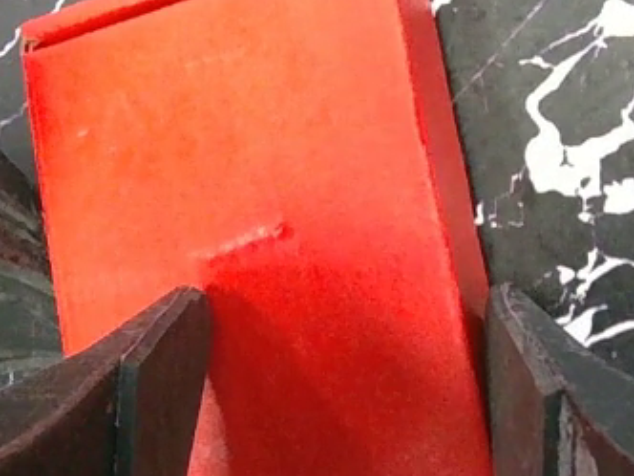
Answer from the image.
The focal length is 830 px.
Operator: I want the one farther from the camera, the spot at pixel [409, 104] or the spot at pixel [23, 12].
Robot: The spot at pixel [23, 12]
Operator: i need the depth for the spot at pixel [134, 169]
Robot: About 16.1 cm
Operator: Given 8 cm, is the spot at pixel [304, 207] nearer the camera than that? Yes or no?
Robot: No
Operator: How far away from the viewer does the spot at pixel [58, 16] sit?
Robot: About 16.7 cm
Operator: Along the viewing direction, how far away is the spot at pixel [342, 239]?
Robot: About 14.5 cm
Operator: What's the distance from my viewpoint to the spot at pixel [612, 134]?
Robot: About 15.3 cm
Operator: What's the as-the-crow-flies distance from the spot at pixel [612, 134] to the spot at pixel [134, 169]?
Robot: About 9.1 cm
